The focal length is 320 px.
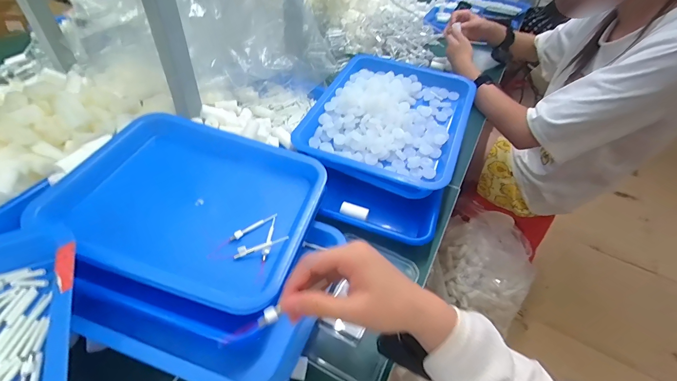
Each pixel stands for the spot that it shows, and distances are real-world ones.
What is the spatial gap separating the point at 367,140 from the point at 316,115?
4.22 inches

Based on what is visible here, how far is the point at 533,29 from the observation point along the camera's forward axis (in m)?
1.912

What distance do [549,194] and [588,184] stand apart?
0.105 metres

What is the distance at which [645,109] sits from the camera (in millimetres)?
585

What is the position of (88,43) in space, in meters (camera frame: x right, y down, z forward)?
(-0.464, -0.272, 0.590)

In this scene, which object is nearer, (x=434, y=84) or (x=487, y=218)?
(x=434, y=84)

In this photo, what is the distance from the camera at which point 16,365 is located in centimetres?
24.7

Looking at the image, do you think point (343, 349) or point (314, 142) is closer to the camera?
point (343, 349)

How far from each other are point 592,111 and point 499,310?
2.083ft

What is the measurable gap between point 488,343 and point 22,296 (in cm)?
40.5

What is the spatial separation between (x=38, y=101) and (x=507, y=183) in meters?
1.064

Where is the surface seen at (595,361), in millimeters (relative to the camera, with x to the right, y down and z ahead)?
(874, 582, 1081)

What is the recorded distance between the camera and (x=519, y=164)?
0.916m

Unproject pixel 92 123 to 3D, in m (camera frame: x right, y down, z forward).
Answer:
(-0.365, -0.100, 0.472)

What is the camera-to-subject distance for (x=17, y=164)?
1.247 feet

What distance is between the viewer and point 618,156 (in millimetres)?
766

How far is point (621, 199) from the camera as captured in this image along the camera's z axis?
5.602 ft

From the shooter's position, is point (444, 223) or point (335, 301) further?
point (444, 223)

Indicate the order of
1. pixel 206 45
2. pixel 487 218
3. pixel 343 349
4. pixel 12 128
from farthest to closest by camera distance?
pixel 487 218 > pixel 206 45 > pixel 12 128 > pixel 343 349

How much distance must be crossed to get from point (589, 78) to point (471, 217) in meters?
0.550

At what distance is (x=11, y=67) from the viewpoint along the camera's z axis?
69.6 centimetres

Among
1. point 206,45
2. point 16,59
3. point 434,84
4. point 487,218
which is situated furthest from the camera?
point 487,218

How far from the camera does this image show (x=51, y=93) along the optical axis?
1.503 ft
